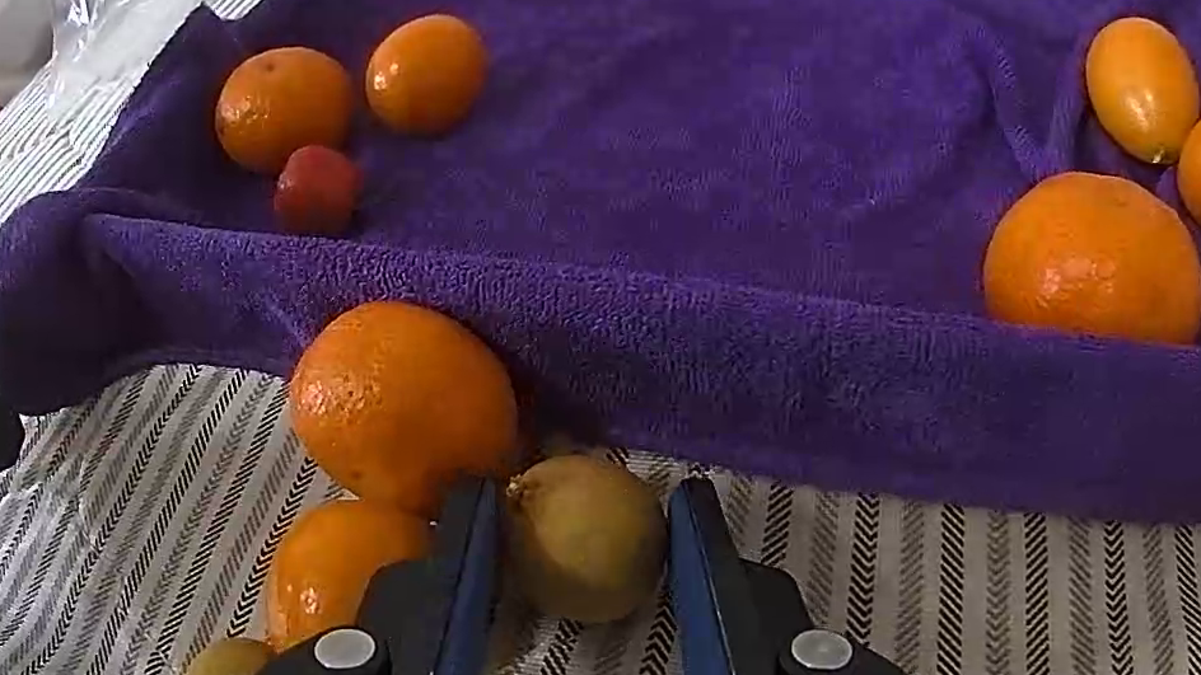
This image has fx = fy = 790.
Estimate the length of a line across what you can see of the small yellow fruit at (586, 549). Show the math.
True span ≈ 2.6 cm
Edge pixels: (586, 456), (586, 622)
Span in pixels = 622 - 456 = 166 px
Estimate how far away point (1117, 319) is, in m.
0.104
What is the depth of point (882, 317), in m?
0.107
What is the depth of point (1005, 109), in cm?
17.4
